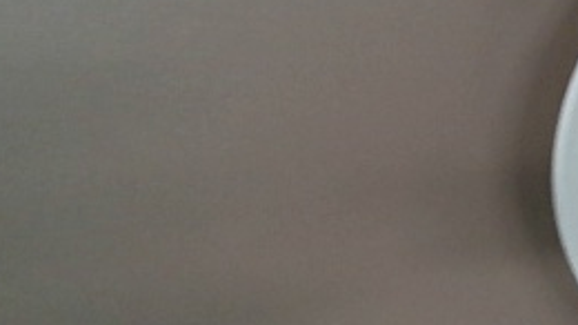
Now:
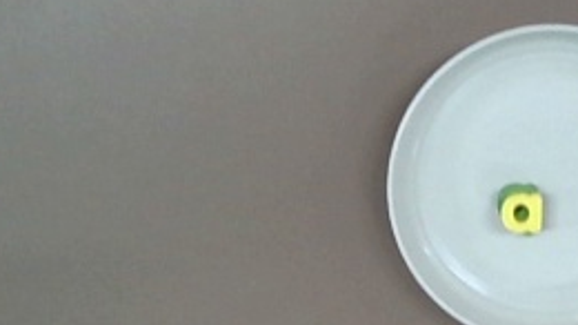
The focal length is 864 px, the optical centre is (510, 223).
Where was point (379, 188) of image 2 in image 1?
[525, 169]
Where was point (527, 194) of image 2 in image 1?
out of view
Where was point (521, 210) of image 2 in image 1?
out of view
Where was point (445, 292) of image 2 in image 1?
out of view
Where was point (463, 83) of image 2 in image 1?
out of view
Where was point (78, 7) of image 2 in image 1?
out of view
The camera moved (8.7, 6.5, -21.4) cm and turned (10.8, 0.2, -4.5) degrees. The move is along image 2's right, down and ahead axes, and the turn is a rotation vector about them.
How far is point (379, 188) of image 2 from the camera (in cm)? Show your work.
Match in image 1: (525, 169)
Lens distortion: small
Without the rotation = (525, 169) rotated by (-10.8, -0.2, 4.5) degrees = (520, 334)
Shift in y = 334 - 188 = 146 px
Pixels from centre = 334 - 223 = 111 px
Depth = (focal length * move down - pixels from centre * move ahead) / shift = (864 * 6.5 - 111 * (-21.4)) / 146 = (5616 - (-2375.4)) / 146 = 7991.4 / 146 = 54.7 cm
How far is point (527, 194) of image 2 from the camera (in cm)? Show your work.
Match in image 1: out of view, so can't triangulate
Depth ≈ 52.8 cm
